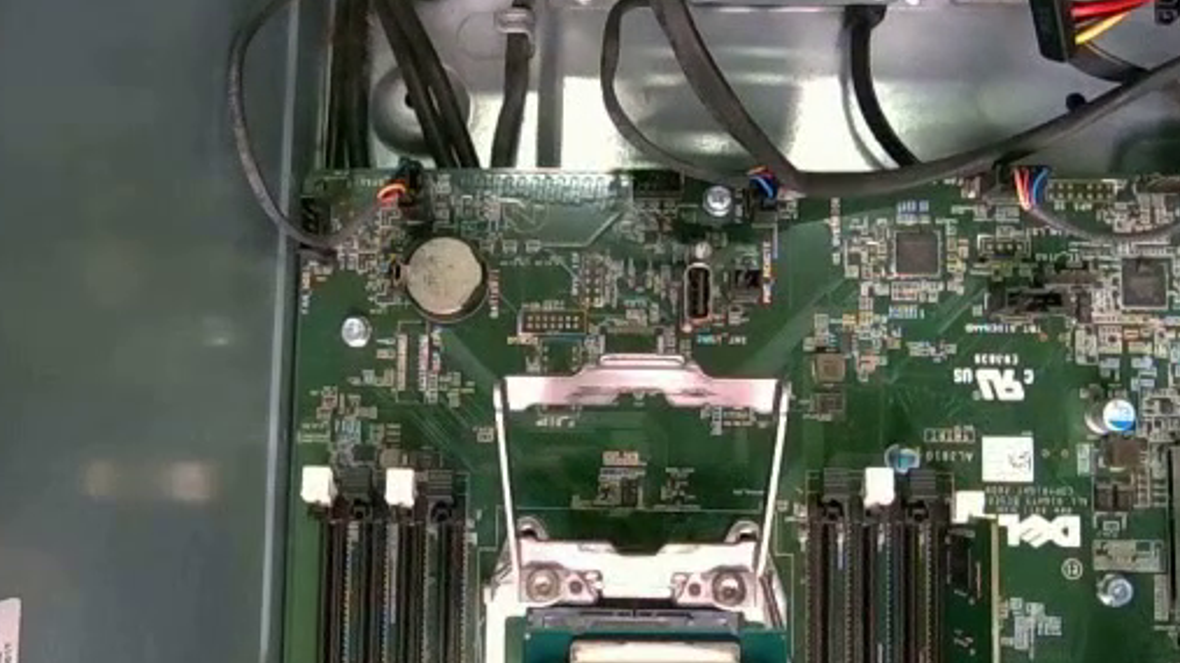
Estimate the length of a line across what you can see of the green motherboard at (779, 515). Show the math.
Physical size ~ 22.5 cm
Edge pixels: (289, 515), (1171, 515)
Apparent size = 1171 - 289 = 882 px
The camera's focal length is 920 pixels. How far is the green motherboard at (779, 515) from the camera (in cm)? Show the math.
Distance from the camera = focal length * physical size / apparent size = 920 * 22.5 / 882 = 23.5 cm
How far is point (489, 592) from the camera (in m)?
0.233
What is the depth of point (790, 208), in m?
0.241
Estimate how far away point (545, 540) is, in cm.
23.4
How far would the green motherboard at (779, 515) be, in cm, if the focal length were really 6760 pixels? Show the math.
Distance from the camera = focal length * physical size / apparent size = 6760 * 22.5 / 882 = 172.4 cm
